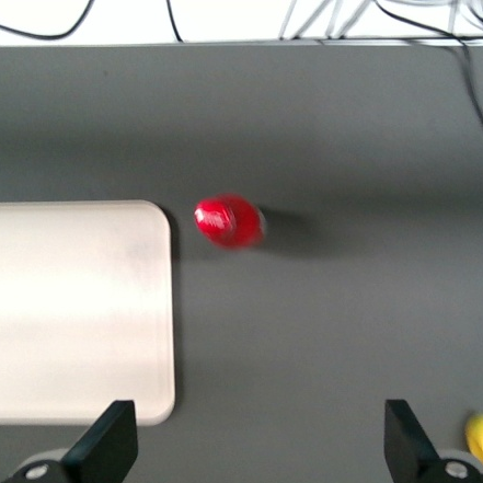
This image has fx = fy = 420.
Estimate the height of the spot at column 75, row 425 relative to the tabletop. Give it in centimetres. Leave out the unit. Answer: 0.0
